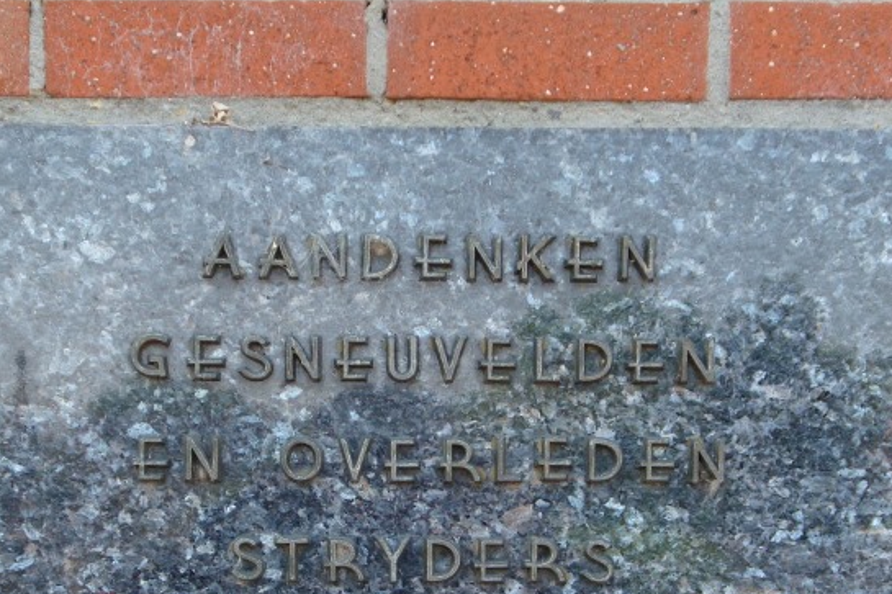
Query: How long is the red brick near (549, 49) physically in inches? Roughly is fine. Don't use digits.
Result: eight inches
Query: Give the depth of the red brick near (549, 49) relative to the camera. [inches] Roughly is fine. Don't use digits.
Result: thirty-nine inches
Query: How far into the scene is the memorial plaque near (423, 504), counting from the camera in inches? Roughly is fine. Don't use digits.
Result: thirty-nine inches
